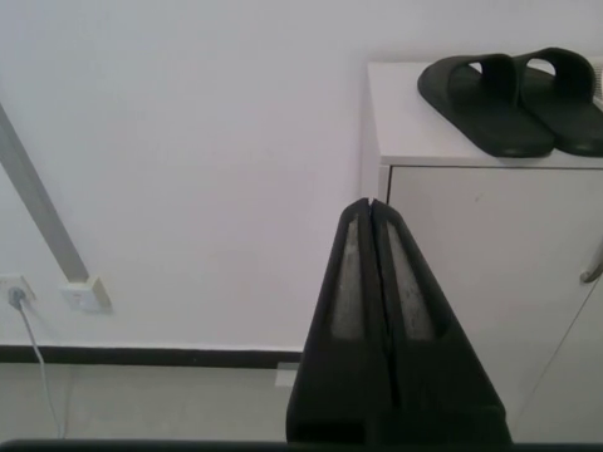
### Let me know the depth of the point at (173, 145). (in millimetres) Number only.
595

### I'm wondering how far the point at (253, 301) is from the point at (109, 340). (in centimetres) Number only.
33.7

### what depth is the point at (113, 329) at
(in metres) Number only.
0.856

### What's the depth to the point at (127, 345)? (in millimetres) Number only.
885

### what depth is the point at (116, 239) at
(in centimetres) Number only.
70.6

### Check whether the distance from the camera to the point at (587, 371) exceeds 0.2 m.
yes

